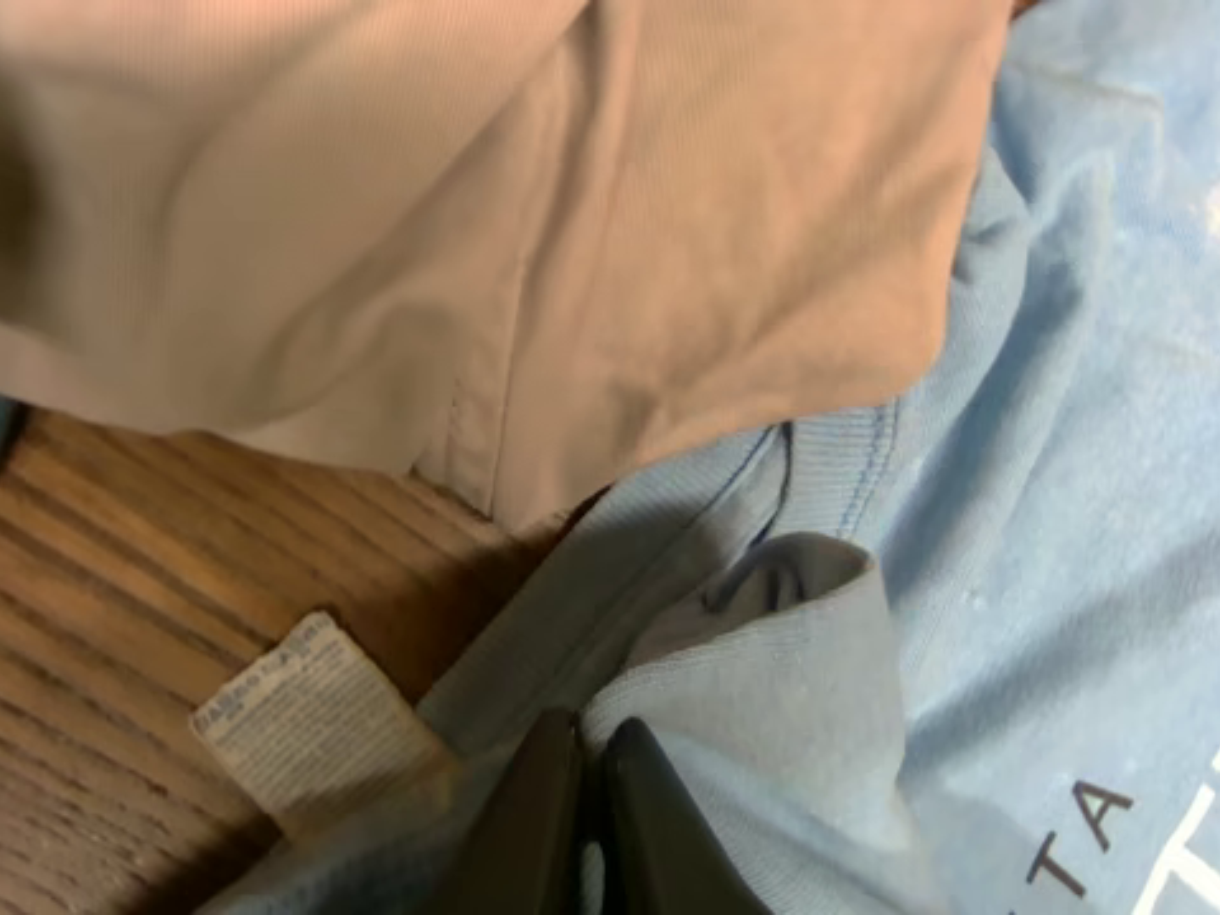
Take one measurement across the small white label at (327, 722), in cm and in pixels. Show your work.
Actual size ~ 2.8 cm
Edges: (245, 792), (384, 674)
Apparent size = sqrt((384 - 245)**2 + (792 - 674)**2) = 182 px
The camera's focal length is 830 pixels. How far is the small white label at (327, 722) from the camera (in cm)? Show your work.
Depth = focal length * actual size / apparent size = 830 * 2.8 / 182 = 12.8 cm
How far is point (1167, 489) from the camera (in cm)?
16.7
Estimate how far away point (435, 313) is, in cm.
9.9
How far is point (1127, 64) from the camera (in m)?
0.157
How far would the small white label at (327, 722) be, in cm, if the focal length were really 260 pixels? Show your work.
Depth = focal length * actual size / apparent size = 260 * 2.8 / 182 = 4.0 cm
